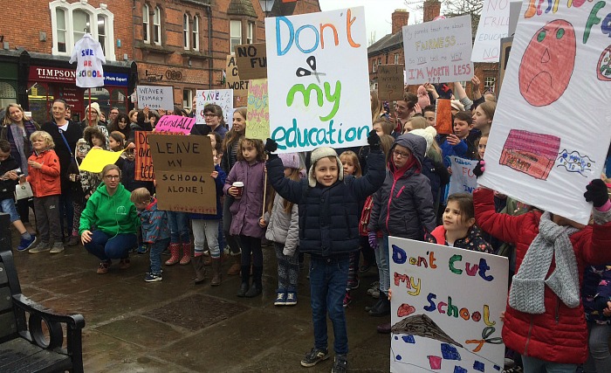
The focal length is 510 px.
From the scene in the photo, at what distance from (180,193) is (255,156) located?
40.6 inches

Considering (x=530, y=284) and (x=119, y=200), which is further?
(x=119, y=200)

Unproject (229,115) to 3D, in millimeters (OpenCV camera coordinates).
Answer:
(-1360, -1273, 9273)

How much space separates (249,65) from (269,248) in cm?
277

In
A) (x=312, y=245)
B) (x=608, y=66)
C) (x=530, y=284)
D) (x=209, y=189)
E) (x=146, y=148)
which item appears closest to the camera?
(x=608, y=66)

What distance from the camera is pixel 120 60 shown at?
24.1 meters

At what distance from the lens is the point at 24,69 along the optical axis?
20.0 metres

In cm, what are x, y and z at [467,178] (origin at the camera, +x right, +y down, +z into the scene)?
(162, -8, 514)

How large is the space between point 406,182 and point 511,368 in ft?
5.62

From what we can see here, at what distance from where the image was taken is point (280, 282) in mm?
5586

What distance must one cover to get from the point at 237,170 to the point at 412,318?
290 cm

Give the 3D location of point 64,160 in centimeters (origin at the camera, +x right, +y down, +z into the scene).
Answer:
(-381, -41, 813)

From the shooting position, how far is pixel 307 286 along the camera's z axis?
19.9ft

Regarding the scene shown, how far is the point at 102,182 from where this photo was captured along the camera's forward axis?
712 centimetres

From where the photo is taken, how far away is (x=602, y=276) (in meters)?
3.10

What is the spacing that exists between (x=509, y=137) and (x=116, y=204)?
5.21m

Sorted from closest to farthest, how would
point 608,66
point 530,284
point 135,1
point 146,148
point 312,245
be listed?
1. point 608,66
2. point 530,284
3. point 312,245
4. point 146,148
5. point 135,1

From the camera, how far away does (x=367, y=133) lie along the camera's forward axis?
3969 millimetres

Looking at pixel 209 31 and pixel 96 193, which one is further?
pixel 209 31

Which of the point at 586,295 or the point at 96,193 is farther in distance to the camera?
the point at 96,193

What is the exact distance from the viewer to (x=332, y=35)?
4023 mm

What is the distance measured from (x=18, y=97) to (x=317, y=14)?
778 inches

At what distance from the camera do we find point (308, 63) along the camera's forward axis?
4039mm
